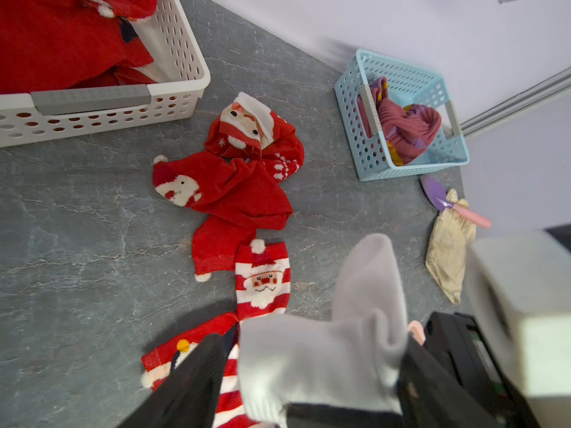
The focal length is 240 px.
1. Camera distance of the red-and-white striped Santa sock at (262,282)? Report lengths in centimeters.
31.7 centimeters from the camera.
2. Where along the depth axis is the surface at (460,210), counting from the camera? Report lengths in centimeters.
Roughly 55.6 centimeters from the viewpoint.
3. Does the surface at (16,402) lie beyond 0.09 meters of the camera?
yep
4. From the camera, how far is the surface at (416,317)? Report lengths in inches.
Around 17.6 inches.
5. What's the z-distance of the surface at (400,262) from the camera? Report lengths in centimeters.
45.7 centimeters or so.
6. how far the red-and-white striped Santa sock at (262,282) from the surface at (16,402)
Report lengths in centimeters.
approx 22.6 centimeters
